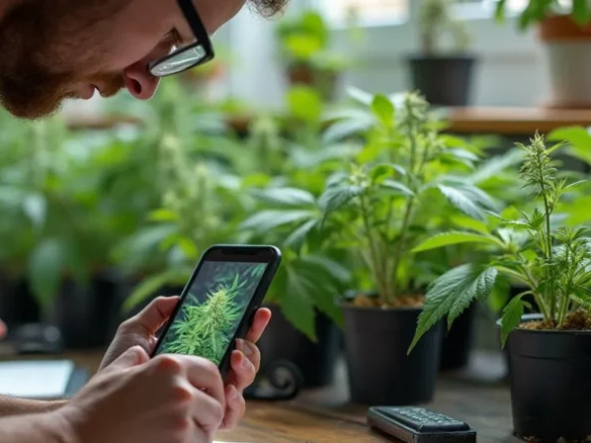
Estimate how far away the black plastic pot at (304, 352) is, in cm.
162.1
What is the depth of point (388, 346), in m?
1.46
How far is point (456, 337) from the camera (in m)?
1.73
